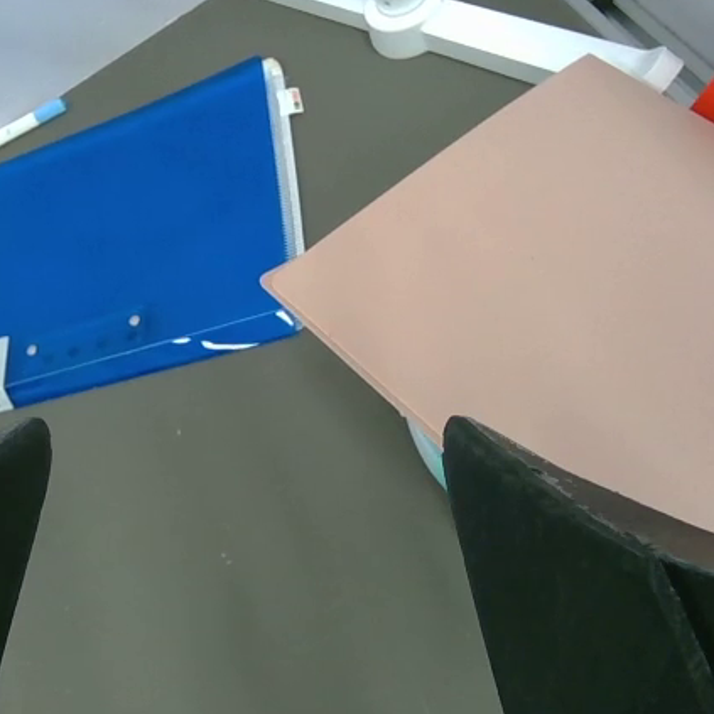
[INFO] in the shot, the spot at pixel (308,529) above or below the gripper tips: below
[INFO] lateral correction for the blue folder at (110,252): left
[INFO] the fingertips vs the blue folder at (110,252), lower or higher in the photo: lower
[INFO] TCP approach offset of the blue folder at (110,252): 292mm
